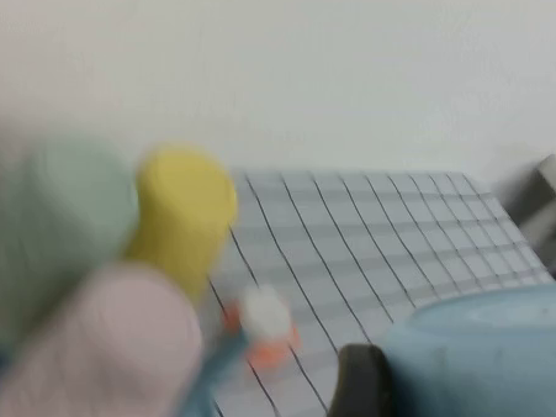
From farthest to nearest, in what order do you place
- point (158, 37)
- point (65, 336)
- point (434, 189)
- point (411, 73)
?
point (434, 189), point (411, 73), point (158, 37), point (65, 336)

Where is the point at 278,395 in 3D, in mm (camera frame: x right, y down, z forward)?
(0, 143, 572)

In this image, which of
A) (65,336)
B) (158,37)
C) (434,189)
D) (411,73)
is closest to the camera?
(65,336)

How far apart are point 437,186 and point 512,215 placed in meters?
0.251

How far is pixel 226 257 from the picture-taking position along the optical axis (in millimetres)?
630

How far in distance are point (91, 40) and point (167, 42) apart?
0.055 metres

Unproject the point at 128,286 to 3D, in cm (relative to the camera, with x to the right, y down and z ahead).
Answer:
(-6.9, 3.6, 34.8)

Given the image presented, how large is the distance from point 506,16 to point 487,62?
64 millimetres

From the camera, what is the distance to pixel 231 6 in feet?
1.757

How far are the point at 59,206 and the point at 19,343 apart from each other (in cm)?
8.4

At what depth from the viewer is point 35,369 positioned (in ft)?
1.184

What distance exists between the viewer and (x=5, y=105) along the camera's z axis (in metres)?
0.524

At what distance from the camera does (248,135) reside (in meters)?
0.675

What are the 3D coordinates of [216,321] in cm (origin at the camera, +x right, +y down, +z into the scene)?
(-4.8, 8.7, 58.0)

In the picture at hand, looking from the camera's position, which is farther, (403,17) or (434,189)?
(434,189)

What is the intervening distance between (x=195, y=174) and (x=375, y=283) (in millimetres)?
355

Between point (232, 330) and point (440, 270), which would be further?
point (440, 270)

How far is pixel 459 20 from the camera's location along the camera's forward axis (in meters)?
0.674

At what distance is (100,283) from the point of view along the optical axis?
34.6 cm

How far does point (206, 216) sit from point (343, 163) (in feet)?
1.382

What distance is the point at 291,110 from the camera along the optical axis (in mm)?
674

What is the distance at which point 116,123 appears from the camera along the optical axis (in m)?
0.584

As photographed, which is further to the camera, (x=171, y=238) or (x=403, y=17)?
(x=403, y=17)
